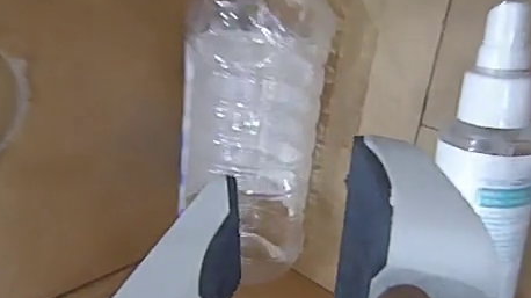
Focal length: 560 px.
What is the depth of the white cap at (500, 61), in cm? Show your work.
Physical size ≈ 4.4 cm
Opposite edges: (493, 126), (508, 1)
Apparent size = √((508 − 493)² + (126 − 1)²) = 126 px
Distance from the camera = focal length × physical size / apparent size = 560 × 4.4 / 126 = 19.6 cm
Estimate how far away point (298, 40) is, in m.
0.24
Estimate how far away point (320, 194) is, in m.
0.29
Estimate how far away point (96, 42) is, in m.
0.24
